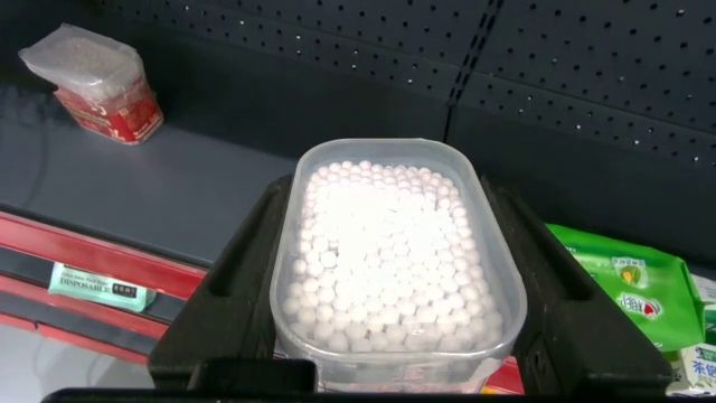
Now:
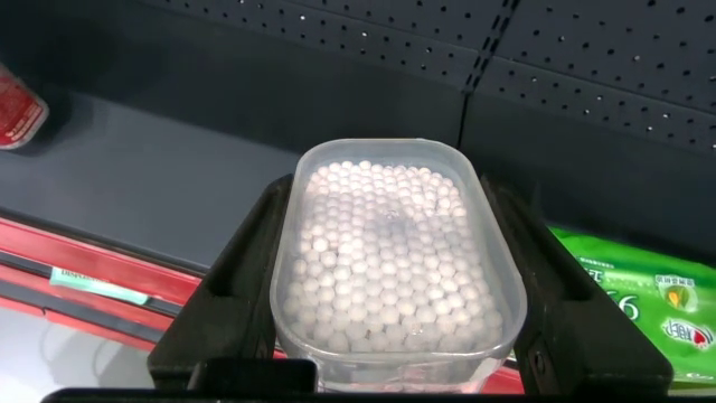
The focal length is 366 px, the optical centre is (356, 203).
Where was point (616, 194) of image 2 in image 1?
[590, 197]
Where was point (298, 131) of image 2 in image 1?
[293, 139]
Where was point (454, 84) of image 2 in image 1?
[439, 97]
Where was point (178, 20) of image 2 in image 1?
[183, 39]
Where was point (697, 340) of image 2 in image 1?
[647, 311]
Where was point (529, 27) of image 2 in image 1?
[504, 45]
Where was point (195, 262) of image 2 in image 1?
[198, 257]
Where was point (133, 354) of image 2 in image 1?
[126, 368]
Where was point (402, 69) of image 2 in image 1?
[390, 84]
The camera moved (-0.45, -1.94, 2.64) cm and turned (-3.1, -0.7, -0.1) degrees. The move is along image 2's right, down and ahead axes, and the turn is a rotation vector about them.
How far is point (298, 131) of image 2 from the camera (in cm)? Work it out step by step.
Same point in image 1: (293, 139)
Lens distortion: small
With the camera's turn undone = (293, 139) rotated by (3.1, 0.7, 0.1) degrees = (297, 118)
Shift in y = 118 − 131 = -13 px
Pixels from centre = 118 − 203 = -85 px
Depth = (focal length × move down − pixels from centre × move ahead) ÷ shift = (366 × (-1.94) − (-85) × 2.64) ÷ (-13) = (-710.04 − (-224.4)) ÷ (-13) = -485.64 ÷ (-13) = 37.4 cm
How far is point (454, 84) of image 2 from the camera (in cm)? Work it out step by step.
Same point in image 1: (439, 97)
Lens distortion: small
With the camera's turn undone = (439, 97) rotated by (3.1, 0.7, 0.1) degrees = (445, 75)
Shift in x = 445 − 454 = -9 px, too small to triangulate
Depth ≈ 44.6 cm
